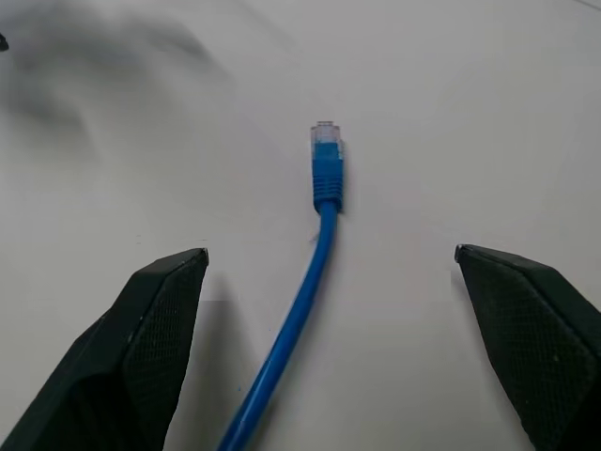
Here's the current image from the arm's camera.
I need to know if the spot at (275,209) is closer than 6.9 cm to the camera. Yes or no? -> No.
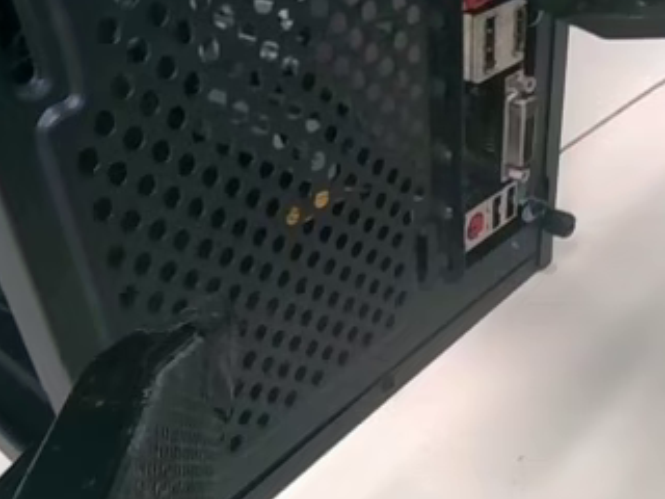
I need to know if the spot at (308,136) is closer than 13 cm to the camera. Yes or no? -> No.
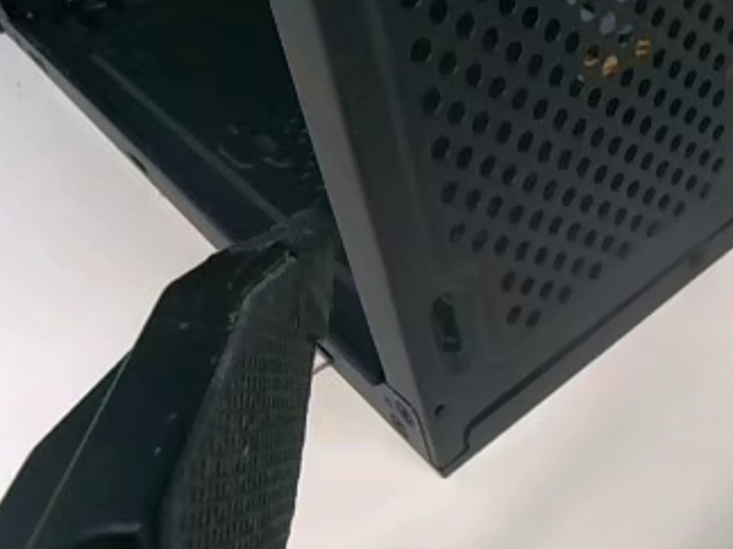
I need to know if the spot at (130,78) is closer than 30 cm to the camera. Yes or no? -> No.
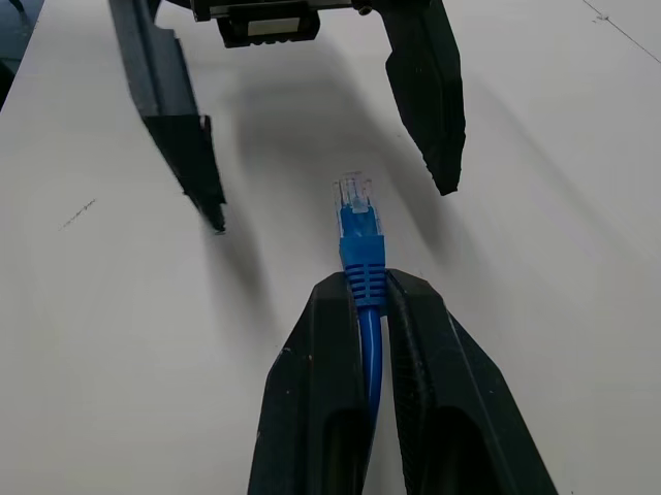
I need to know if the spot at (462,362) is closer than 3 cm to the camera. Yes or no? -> No.
